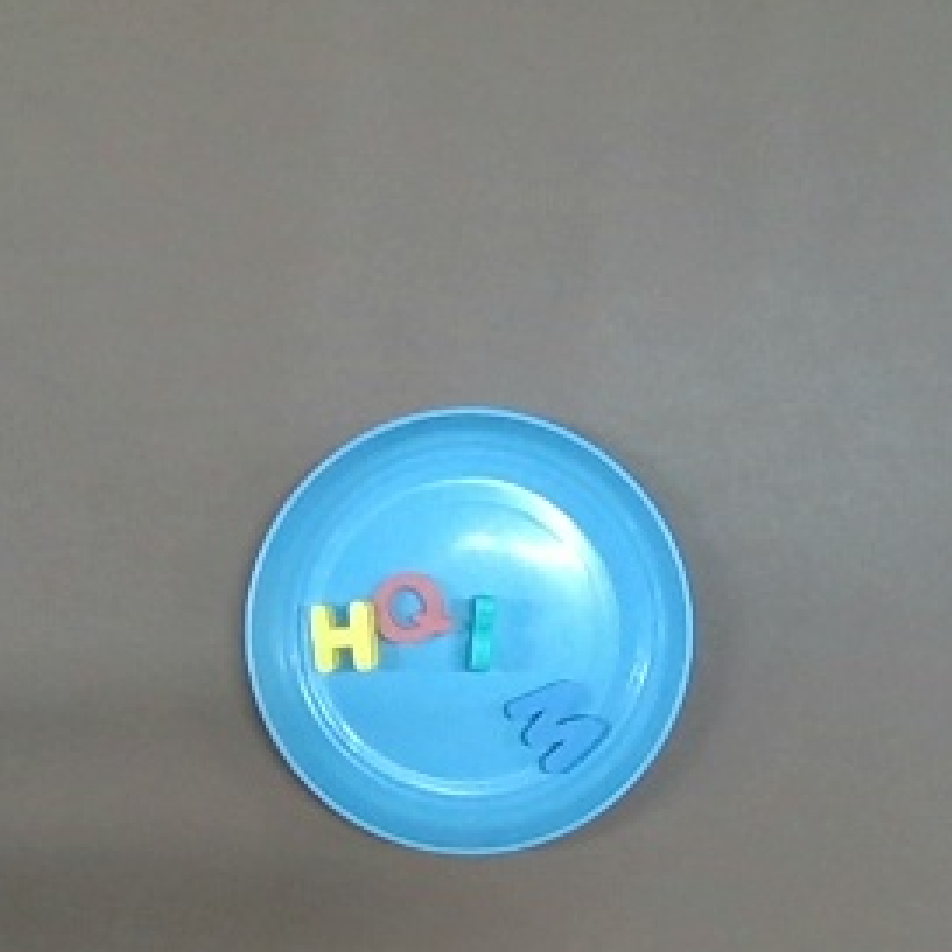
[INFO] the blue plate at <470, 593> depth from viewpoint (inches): 24.2
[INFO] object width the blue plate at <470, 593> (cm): 19.7
